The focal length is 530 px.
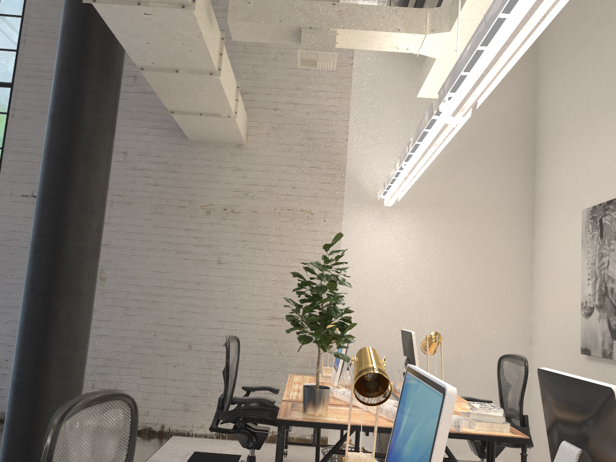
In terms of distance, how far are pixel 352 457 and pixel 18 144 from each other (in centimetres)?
523

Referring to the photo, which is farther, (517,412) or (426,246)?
(426,246)

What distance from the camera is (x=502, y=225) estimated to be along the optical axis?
553 centimetres

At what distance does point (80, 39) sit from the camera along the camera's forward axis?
428 centimetres

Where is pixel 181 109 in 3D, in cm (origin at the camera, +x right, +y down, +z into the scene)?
(-112, -115, 472)

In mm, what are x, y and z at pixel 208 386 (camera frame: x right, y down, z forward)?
(-994, 1470, 5325)

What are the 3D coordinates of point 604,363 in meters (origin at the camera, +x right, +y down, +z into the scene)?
(2.24, 0.94, 4.03)

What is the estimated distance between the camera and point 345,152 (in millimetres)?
5627

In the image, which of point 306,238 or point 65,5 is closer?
point 65,5

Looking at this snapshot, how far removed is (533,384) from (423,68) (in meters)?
3.26

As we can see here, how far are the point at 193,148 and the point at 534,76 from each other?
12.2 feet

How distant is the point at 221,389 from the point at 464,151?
11.5 feet

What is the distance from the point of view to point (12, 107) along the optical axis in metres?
5.69

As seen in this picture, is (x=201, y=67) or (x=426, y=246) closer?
(x=201, y=67)

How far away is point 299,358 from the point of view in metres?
5.36

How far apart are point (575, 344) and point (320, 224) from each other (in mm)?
2586

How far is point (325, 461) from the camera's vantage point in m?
3.12

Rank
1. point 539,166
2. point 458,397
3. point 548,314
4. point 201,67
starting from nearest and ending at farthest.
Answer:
point 201,67 < point 458,397 < point 548,314 < point 539,166

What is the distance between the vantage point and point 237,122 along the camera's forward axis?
4.98 metres

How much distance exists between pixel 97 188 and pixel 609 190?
4033mm

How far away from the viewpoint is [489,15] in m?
2.00

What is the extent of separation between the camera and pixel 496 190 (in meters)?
5.57

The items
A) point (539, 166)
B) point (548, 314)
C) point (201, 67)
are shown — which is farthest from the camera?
point (539, 166)
